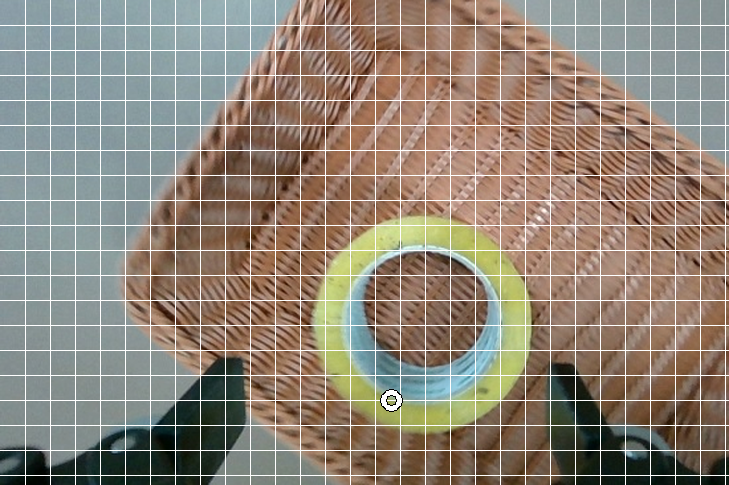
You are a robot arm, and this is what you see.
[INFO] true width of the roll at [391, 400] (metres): 0.111
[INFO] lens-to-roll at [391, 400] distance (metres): 0.266
